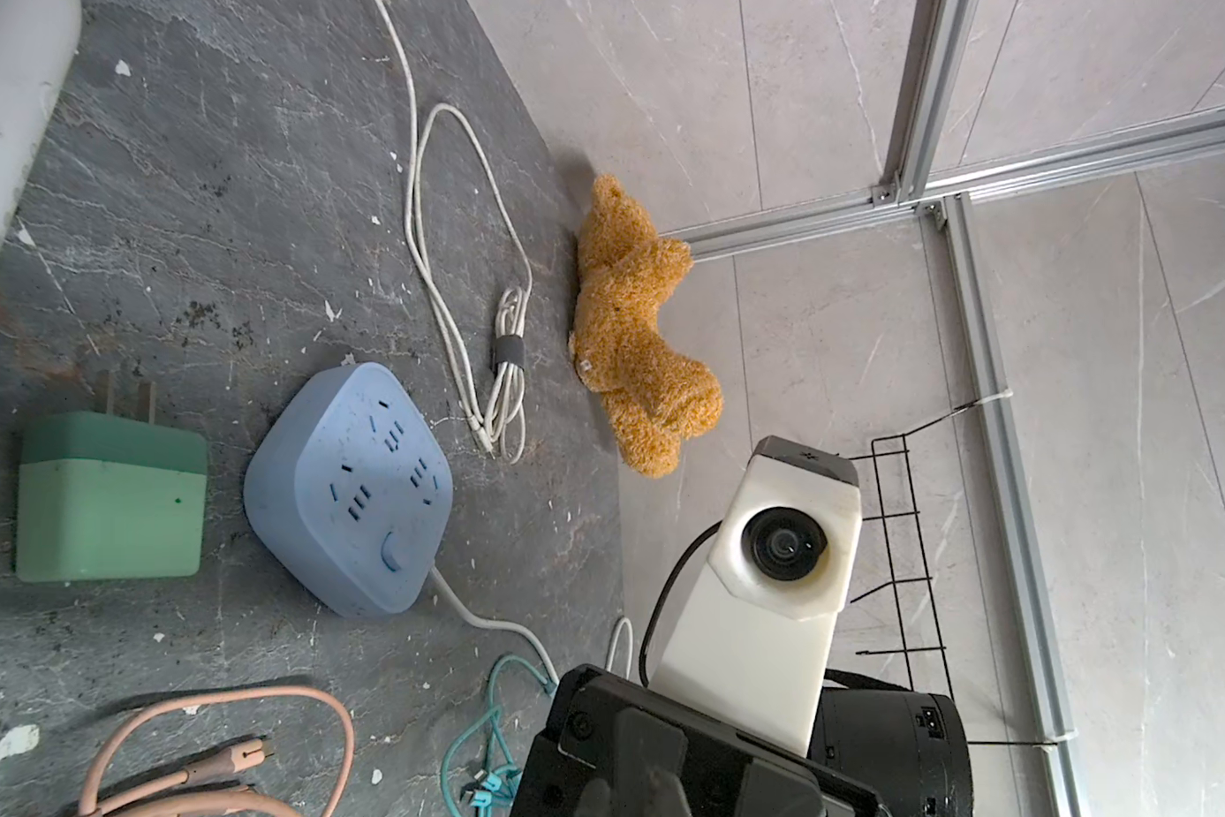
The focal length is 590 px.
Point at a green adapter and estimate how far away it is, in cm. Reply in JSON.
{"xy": [114, 474], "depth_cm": 17.5}
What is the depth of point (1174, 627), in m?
0.630
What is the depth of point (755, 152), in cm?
71.6
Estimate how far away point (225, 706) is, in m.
0.230
